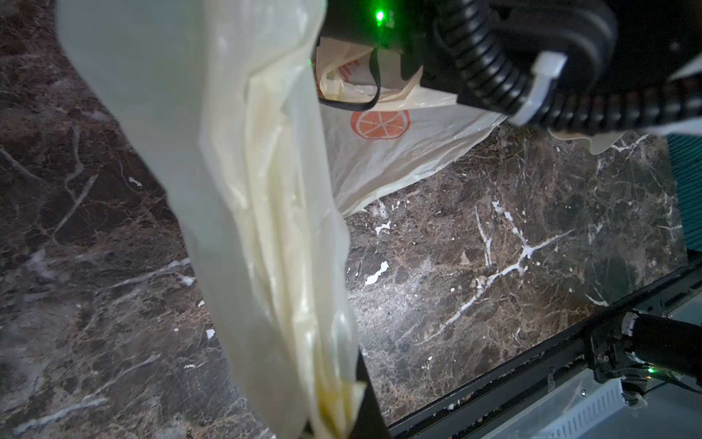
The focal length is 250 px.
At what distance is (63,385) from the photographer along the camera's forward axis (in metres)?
0.163

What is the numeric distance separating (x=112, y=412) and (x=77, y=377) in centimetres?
3.2

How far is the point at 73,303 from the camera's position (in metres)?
0.167

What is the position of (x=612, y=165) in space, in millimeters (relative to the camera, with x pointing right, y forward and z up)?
(425, 390, 69)

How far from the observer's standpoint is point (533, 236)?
32.1 centimetres

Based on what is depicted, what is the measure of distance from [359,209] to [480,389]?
240 millimetres

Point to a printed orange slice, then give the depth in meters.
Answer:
[380, 124], 0.241 meters

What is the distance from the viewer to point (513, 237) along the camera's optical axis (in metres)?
0.309

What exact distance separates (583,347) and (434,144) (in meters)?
0.345

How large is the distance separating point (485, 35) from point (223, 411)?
26.5cm

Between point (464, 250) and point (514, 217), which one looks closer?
point (464, 250)

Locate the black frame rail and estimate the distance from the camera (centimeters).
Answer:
[532, 365], 30.7 centimeters

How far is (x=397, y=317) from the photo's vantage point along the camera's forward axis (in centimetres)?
24.9

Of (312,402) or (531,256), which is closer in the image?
(312,402)

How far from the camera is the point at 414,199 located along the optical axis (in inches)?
10.41

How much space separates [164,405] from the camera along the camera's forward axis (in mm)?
180

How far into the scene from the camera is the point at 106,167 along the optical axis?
0.585ft

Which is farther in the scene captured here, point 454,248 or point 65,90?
point 454,248

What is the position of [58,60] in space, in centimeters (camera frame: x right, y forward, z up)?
(-20.2, 17.3, 10.0)
